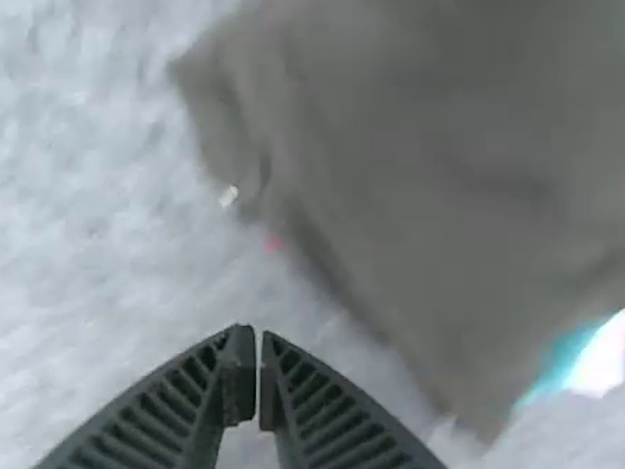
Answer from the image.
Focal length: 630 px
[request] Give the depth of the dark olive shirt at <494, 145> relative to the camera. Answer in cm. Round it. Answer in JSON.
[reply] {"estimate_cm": 27}
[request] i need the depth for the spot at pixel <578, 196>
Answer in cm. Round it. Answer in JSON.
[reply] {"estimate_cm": 27}
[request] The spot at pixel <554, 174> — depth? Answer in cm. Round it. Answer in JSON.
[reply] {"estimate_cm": 27}
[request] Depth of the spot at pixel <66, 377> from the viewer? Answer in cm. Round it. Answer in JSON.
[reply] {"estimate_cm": 27}
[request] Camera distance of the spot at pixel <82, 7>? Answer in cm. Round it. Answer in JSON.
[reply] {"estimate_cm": 26}
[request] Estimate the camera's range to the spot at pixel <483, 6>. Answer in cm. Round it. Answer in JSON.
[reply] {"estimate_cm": 26}
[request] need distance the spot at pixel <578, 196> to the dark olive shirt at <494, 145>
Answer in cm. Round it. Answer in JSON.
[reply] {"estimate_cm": 4}
